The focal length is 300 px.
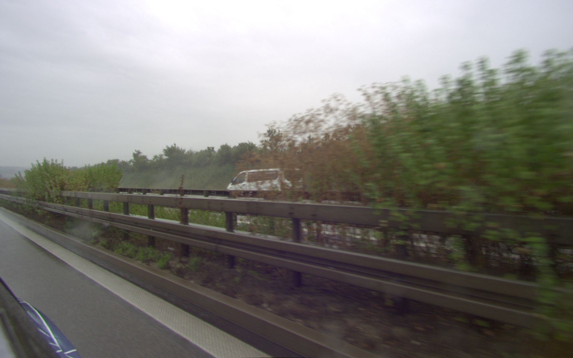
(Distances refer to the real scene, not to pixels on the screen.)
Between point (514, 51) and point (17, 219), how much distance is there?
15978mm

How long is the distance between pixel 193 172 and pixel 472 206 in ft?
170

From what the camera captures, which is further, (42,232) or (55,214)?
(55,214)

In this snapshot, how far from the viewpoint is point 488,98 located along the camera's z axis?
2175 millimetres

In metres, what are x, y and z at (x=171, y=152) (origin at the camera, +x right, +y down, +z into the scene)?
(-20.67, -4.56, 55.53)

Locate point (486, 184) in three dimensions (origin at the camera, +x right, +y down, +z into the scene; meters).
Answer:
(1.37, 0.04, 2.00)

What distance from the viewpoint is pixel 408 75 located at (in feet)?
8.76

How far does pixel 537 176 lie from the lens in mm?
2018

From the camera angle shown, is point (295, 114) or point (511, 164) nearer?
point (511, 164)

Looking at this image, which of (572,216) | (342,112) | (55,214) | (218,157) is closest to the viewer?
(572,216)

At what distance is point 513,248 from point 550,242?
0.89 feet

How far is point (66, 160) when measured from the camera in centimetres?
1222

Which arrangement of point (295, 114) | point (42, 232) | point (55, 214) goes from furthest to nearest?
point (55, 214) → point (42, 232) → point (295, 114)

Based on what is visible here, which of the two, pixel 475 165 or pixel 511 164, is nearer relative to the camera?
pixel 511 164

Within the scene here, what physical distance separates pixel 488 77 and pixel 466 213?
950 mm

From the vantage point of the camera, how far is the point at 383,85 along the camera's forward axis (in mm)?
2899

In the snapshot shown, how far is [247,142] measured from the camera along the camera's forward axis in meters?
42.8

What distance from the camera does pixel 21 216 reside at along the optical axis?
12.4 meters

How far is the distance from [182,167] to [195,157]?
5458 mm

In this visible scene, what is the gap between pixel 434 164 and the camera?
7.42ft

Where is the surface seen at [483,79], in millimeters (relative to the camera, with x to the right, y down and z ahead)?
(1480, -706, 2190)

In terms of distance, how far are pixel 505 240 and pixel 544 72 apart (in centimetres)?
110

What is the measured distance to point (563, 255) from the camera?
167 centimetres
